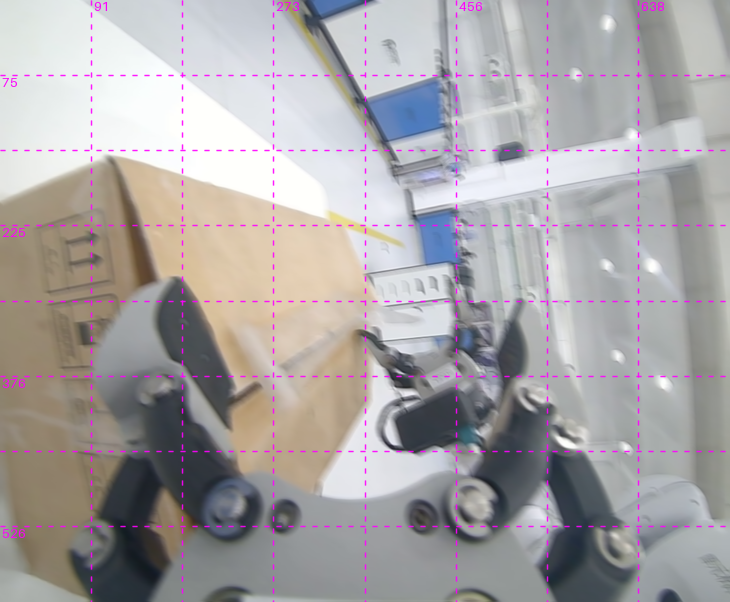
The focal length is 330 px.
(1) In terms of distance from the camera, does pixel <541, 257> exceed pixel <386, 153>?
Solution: yes
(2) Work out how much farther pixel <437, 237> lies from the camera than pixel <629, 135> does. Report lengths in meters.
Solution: Around 1.88 meters deeper.
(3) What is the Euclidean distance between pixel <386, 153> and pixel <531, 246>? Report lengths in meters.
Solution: ~3.79 meters
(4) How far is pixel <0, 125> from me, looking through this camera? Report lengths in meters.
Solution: Roughly 0.20 meters from the viewpoint.
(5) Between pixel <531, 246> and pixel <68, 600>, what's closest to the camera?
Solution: Pixel <68, 600> is closer.
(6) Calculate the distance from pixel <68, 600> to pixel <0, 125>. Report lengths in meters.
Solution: My estimate is 0.35 meters.
